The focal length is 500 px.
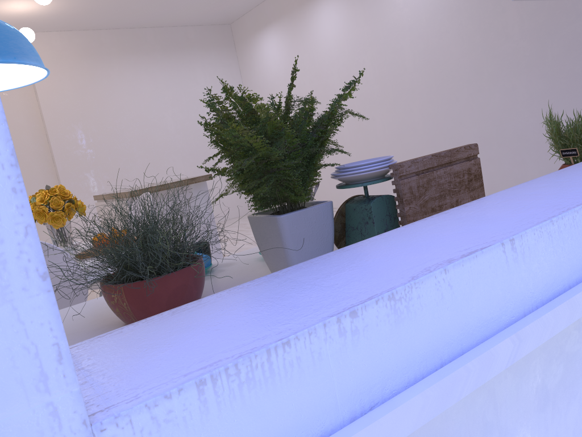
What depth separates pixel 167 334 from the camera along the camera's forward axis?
44 cm

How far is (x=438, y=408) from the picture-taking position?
44 cm

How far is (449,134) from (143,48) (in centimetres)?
447

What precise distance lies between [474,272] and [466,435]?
45cm

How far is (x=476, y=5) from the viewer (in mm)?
4410

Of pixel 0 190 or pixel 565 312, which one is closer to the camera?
pixel 0 190

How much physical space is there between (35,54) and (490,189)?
4026 millimetres

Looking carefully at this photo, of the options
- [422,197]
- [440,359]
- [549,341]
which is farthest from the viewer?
[422,197]

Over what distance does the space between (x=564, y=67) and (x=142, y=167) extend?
17.3ft

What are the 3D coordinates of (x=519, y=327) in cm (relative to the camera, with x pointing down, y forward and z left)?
(11, 51, -23)

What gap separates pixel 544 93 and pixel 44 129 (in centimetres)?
578

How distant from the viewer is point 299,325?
0.39 m

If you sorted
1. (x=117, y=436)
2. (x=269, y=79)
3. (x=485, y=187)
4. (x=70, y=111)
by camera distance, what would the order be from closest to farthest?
(x=117, y=436), (x=485, y=187), (x=70, y=111), (x=269, y=79)

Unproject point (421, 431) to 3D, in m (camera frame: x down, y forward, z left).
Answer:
(0.32, 0.75, -0.19)

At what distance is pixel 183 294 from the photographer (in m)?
1.10

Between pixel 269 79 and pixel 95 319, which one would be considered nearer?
pixel 95 319

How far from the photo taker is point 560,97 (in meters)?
4.02

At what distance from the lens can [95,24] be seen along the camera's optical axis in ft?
21.3

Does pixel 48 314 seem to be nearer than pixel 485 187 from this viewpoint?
Yes

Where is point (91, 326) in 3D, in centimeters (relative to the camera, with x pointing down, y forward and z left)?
(25, 119, 47)

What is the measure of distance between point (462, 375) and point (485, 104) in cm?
458

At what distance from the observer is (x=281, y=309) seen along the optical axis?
1.45ft

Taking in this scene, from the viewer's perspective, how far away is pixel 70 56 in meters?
6.54
